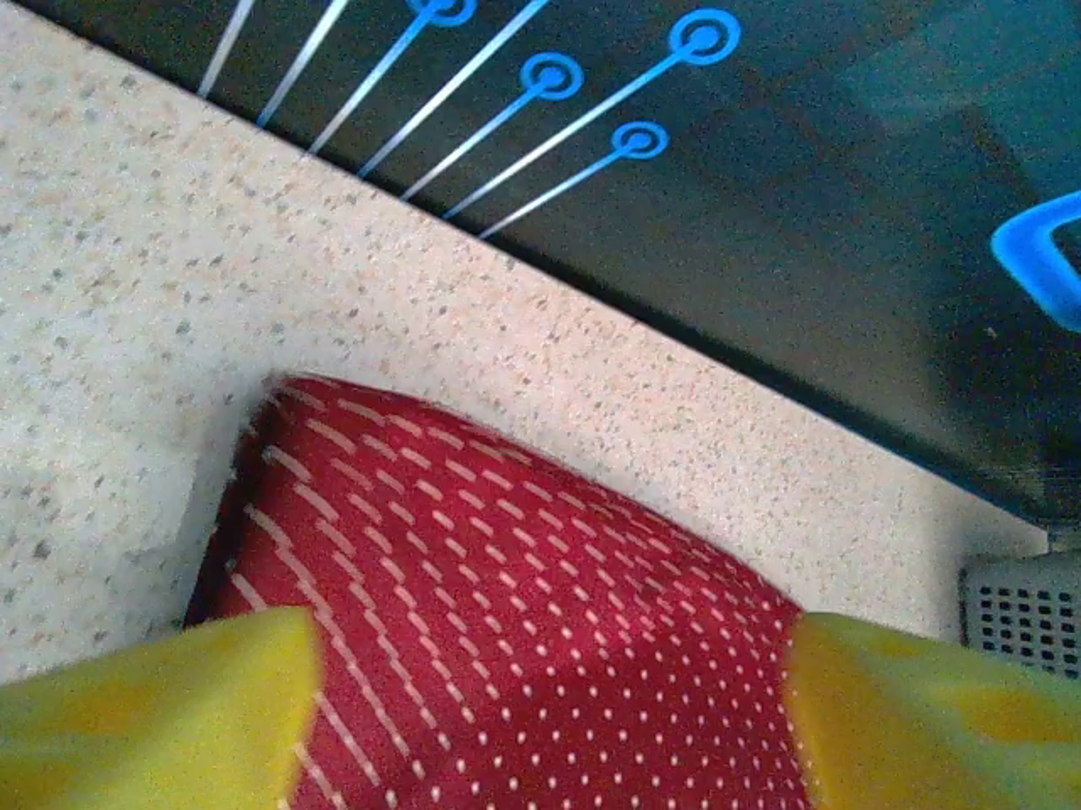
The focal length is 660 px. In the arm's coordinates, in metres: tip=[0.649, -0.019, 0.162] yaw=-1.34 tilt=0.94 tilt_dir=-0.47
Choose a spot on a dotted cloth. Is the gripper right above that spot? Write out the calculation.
Dotted cloth: at (543, 648)
Where the gripper would land: (270, 588)
Offset right in the picture ≈ 0.094 m
Offset up in the picture ≈ -0.024 m
Picture right, in the arm's axes = (cos(yaw), sin(yaw)) = (cos(-1.34), sin(-1.34)) = (0.229, -0.973)
Picture up, in the arm's axes = (-sin(yaw), cos(yaw)) = (0.973, 0.229)
Move = offset right × picture right + offset up × picture up = 0.094 × (0.229, -0.973) + (-0.024) × (0.973, 0.229) = (-0.002, -0.097) m
Goal = tip + move = (0.649, -0.019) + (-0.002, -0.097) = (0.647, -0.116) m
Distance to move = √((-0.002)² + (-0.097)²) = 0.097 m
Lined up (within 0.02 m)? 0.097 ≥ 0.02, so no
